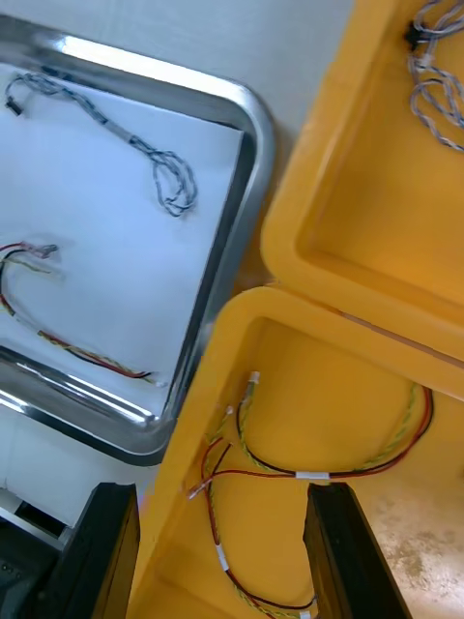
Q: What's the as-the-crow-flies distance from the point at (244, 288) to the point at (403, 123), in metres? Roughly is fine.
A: 0.13 meters
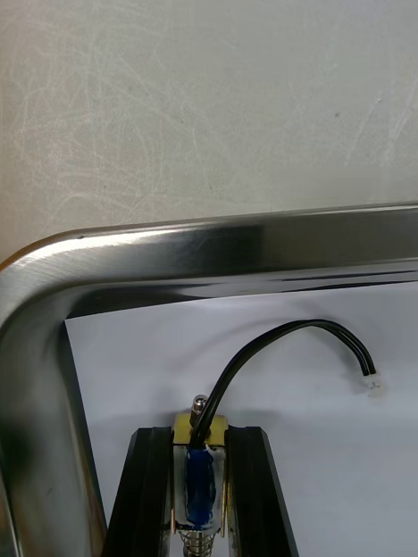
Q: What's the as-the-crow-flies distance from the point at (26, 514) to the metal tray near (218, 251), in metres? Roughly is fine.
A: 0.08 meters
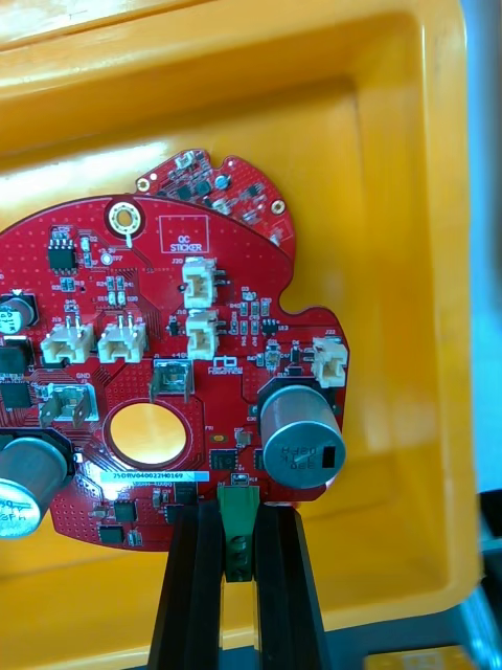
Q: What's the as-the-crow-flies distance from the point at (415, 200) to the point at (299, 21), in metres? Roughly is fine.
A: 0.08 meters
